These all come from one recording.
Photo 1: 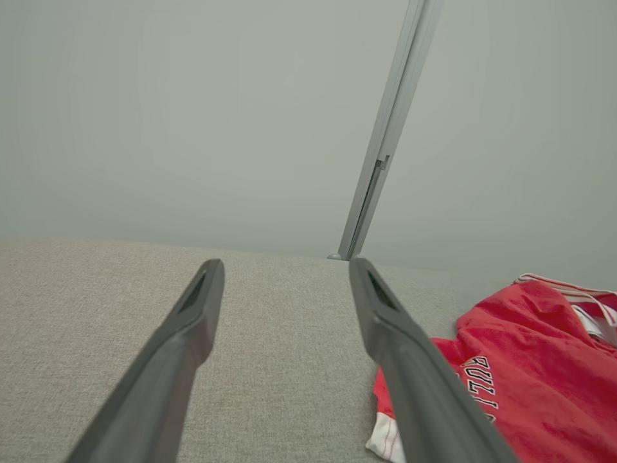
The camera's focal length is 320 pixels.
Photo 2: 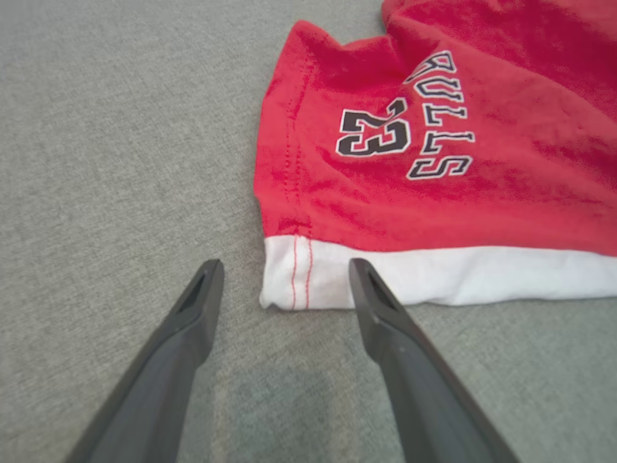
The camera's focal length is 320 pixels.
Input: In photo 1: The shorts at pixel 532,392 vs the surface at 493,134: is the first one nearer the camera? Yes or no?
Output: Yes.
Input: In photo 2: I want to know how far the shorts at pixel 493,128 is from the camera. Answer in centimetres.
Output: 14.8 cm.
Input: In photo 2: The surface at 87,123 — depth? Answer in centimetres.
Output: 13.7 cm.
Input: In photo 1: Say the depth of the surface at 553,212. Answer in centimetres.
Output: 90.0 cm.
